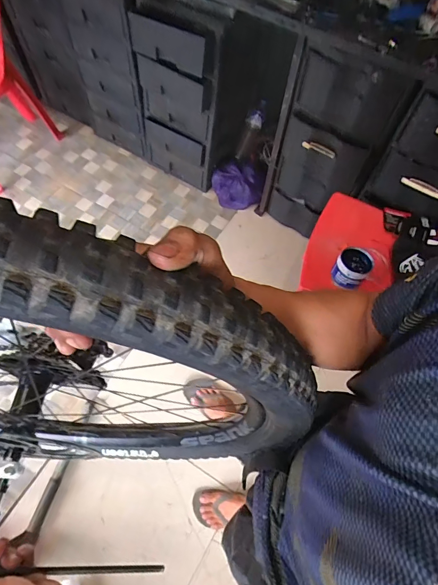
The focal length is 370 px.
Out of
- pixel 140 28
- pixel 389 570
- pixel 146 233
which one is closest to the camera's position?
pixel 389 570

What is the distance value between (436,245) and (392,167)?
0.292m

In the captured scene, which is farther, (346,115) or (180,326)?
(346,115)

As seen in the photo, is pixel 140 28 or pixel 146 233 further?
pixel 146 233

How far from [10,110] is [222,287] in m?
2.220

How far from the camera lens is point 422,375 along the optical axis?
0.247 m

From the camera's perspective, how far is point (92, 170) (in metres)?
1.831

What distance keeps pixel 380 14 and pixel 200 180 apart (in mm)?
941

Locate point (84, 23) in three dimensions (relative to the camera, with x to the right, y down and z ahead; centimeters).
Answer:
(-51.6, -103.8, 140.1)

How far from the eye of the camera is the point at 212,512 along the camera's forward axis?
1.207 metres

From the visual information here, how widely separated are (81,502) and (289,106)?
4.763ft

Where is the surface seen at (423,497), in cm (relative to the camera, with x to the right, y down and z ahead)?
(11.5, 11.5, 21.1)

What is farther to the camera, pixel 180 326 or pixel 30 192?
pixel 30 192

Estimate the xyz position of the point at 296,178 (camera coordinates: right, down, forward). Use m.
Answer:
(0.307, -0.452, 1.443)

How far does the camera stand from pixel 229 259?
163.8 cm

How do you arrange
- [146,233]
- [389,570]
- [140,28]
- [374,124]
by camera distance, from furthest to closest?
[146,233], [140,28], [374,124], [389,570]

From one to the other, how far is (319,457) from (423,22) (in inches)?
49.72

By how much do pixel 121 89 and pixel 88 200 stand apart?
0.516 metres

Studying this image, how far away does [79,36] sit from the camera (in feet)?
4.853

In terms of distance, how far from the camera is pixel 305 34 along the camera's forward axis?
1.017 metres

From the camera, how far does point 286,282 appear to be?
65.61 inches

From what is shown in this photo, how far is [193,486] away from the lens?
4.194 feet

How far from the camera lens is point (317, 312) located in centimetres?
37.6
